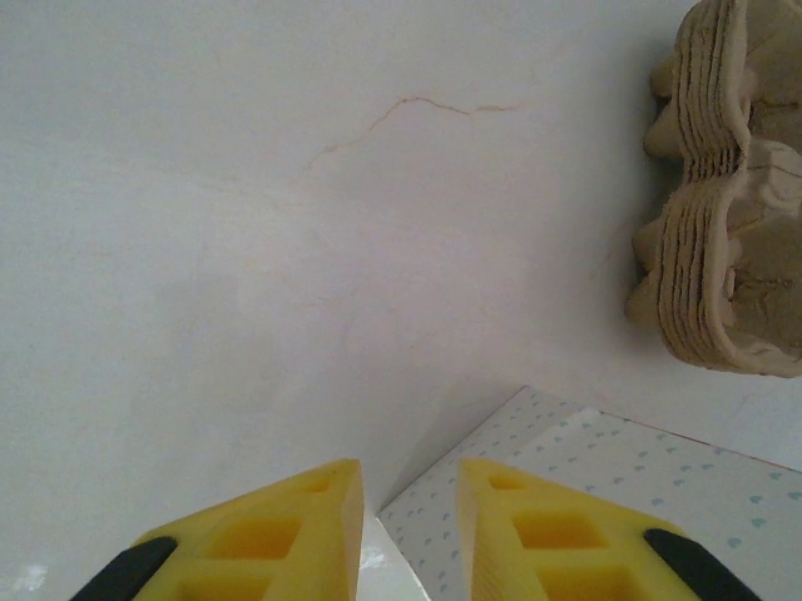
I need to line up with the paper bag near (602,482). How far sideways?
[a] right 7.7 cm
[b] left 7.7 cm
Answer: a
Check the wrist cam and decide if the hand goes up or down to aim at the paper bag near (602,482).
[a] down
[b] up
Answer: a
What depth does the camera see the paper bag near (602,482) at?
[a] 19.3 cm
[b] 34.9 cm
Answer: a
